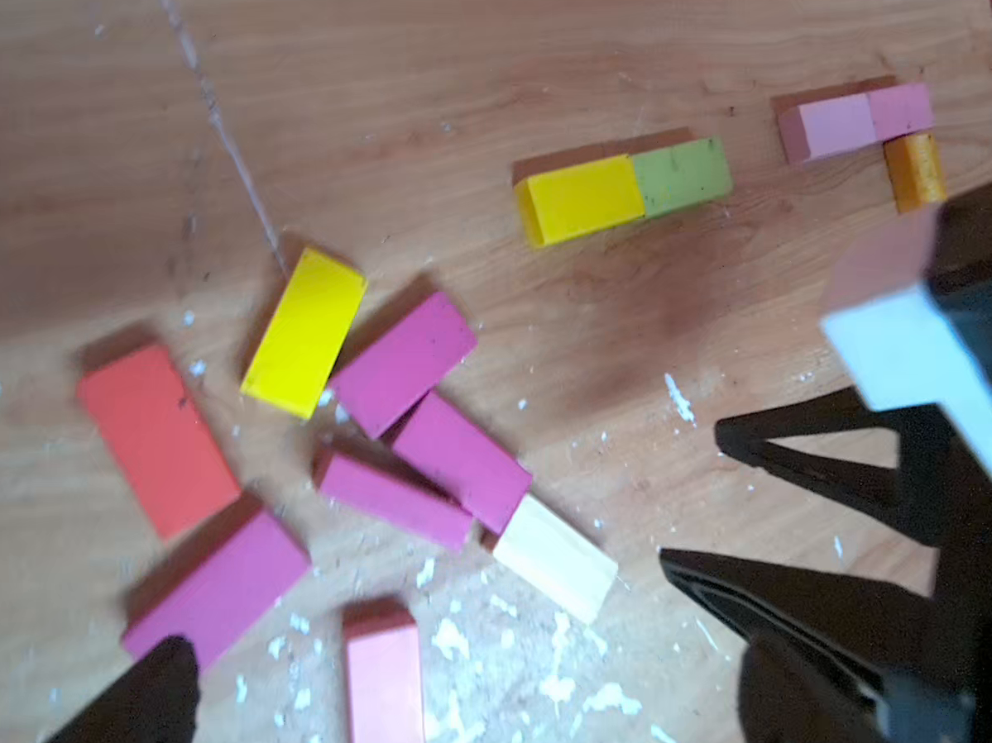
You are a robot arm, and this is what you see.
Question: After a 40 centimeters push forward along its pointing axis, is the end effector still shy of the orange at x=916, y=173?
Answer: No.

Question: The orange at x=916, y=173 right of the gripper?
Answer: Yes.

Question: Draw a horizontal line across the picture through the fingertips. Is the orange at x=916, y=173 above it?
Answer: Yes.

